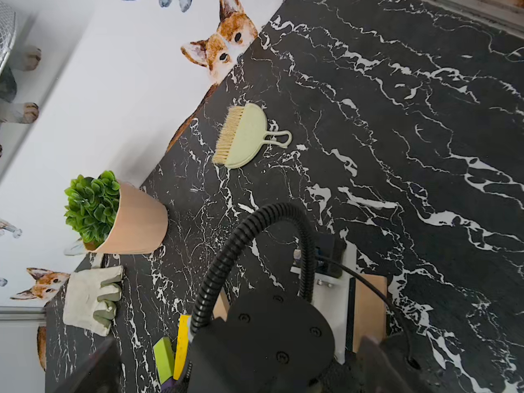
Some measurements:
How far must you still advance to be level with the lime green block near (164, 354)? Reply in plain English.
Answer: Along the gripper's pointing direction, the lime green block near (164, 354) lies ahead of the fingertips by 24.6cm.
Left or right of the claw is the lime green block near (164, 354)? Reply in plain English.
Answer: To grasp the lime green block near (164, 354), the jaws have to slide left.
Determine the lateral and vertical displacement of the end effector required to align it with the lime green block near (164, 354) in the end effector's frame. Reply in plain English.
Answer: The in-plane displacement from the gripper axis to the lime green block near (164, 354) amounts to 13.5cm to the left and 34.8cm down.
